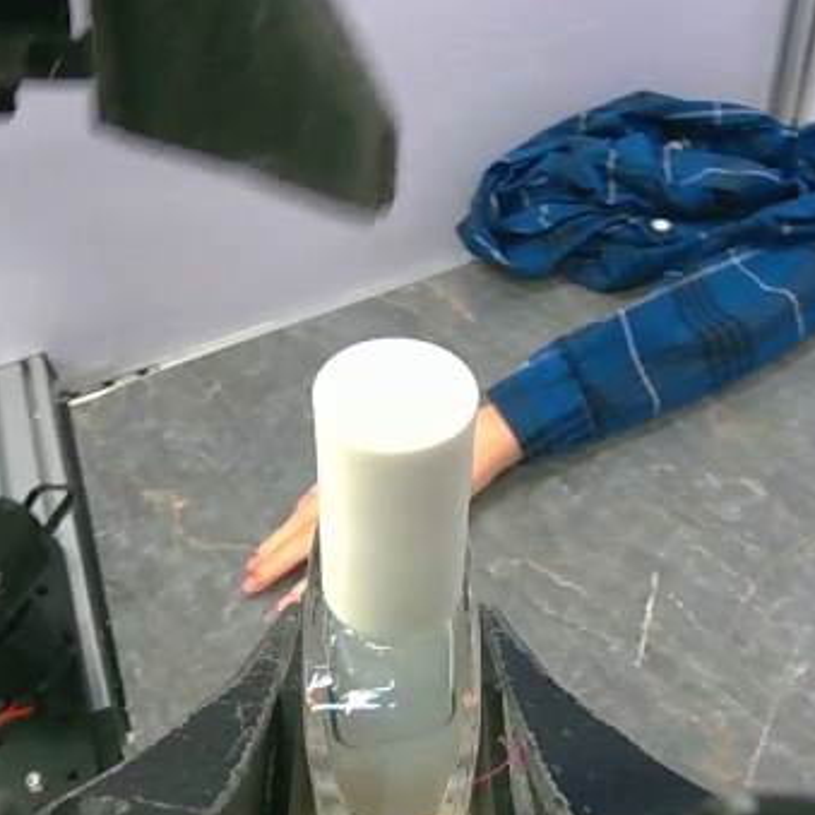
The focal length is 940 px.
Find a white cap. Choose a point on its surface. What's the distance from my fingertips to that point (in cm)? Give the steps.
Where the fingertips would meet: pixel (397, 628), depth ~ 14.9 cm
White cap: pixel (395, 400), depth ~ 8.7 cm
Forward = object depth - fingertip depth = 8.7 - 14.9 = -6.2 cm
Right of the fingertips ~ 0.1 cm
Down from the fingertips ~ -3.0 cm
Total distance = sqrt(forward**2 + right**2 + down**2) = sqrt((-6.2)**2 + 0.1**2 + (-3.0)**2) = 6.9 cm
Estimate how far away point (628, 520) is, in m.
0.612
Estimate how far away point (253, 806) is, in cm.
10.1
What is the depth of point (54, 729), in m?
0.554
